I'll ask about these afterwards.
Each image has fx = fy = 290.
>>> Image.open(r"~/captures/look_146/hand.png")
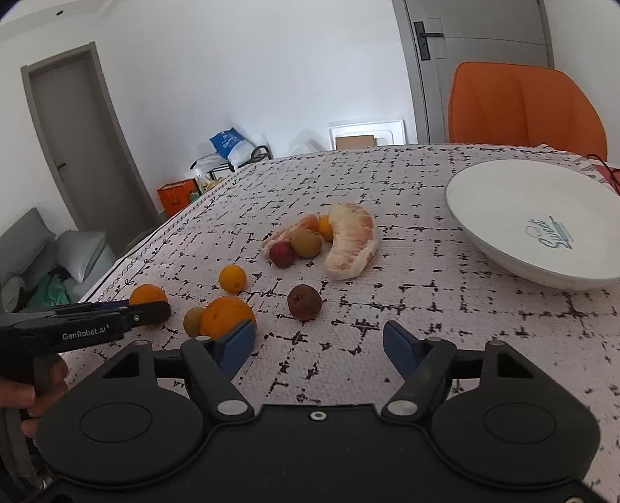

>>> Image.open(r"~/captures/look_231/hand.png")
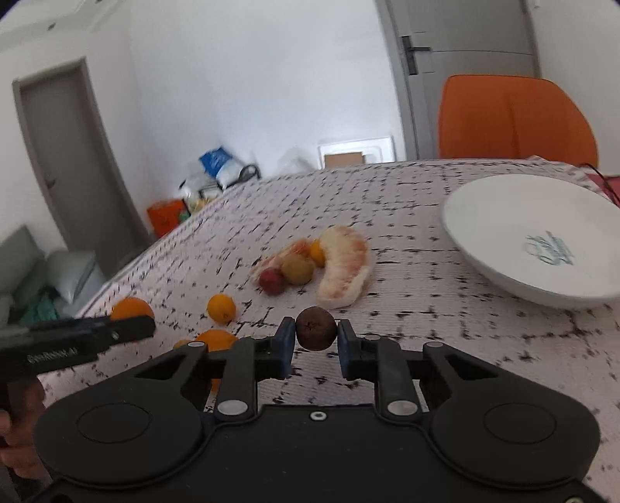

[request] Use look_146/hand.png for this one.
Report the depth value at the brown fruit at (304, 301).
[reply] about 19.7 centimeters
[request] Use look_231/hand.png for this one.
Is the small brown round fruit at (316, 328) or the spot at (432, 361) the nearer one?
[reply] the spot at (432, 361)
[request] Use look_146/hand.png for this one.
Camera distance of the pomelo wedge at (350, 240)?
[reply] about 23.8 centimeters
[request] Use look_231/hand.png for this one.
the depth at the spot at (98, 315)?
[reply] about 29.2 centimeters
